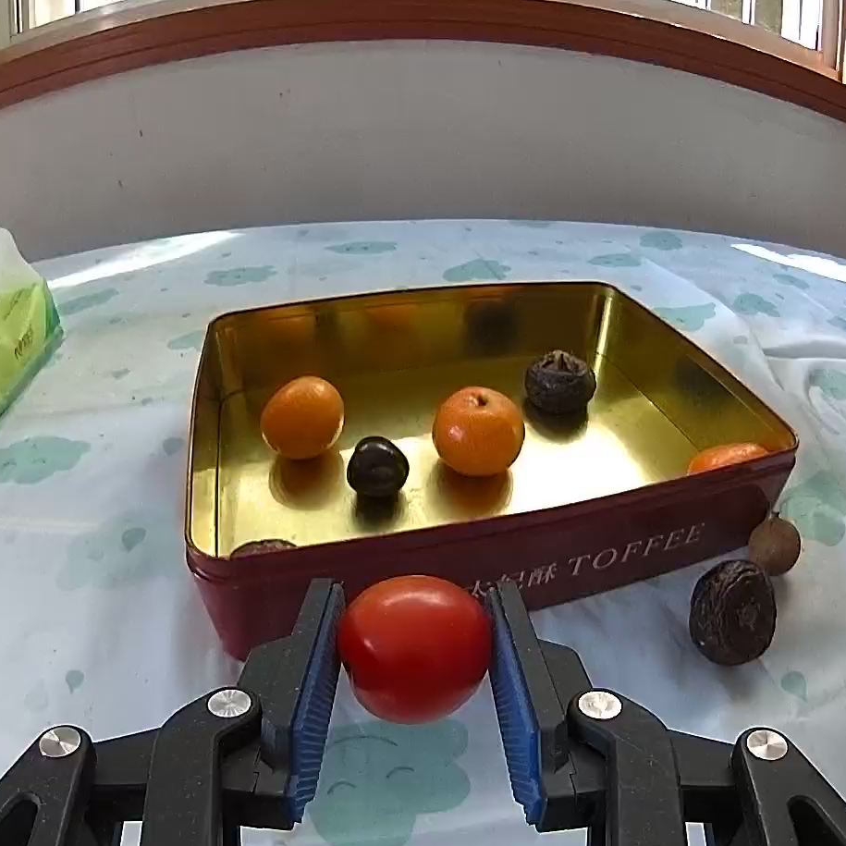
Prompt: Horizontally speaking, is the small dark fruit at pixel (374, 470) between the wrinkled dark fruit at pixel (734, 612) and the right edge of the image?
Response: No.

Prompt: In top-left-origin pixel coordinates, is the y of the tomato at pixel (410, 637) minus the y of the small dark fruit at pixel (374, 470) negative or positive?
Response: Positive.

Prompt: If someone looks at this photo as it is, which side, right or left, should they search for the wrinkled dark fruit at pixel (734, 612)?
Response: Right.

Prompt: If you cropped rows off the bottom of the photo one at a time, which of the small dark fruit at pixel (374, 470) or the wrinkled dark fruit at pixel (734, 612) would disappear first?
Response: The wrinkled dark fruit.

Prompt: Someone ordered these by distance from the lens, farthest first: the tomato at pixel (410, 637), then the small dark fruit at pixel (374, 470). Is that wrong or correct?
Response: Wrong.

